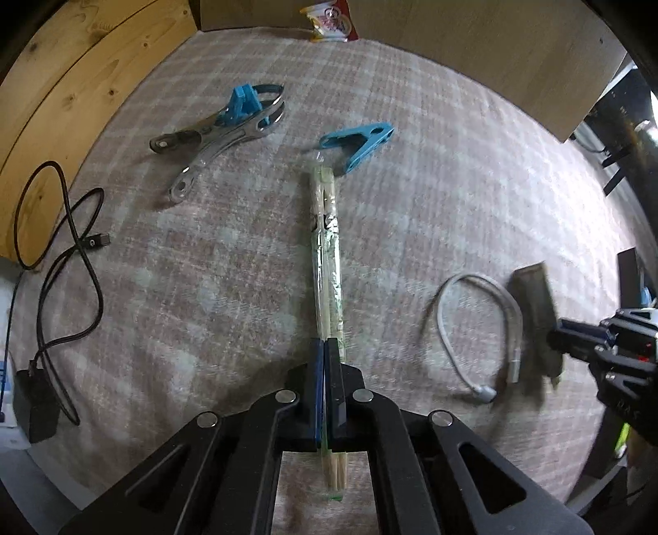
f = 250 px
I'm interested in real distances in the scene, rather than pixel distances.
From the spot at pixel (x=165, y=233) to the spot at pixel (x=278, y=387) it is 98mm.
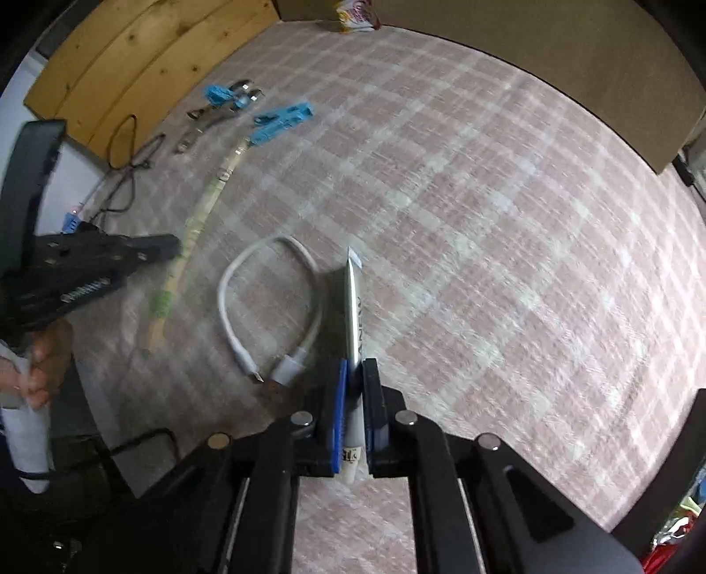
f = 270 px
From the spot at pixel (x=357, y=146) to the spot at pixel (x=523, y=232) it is 145mm.
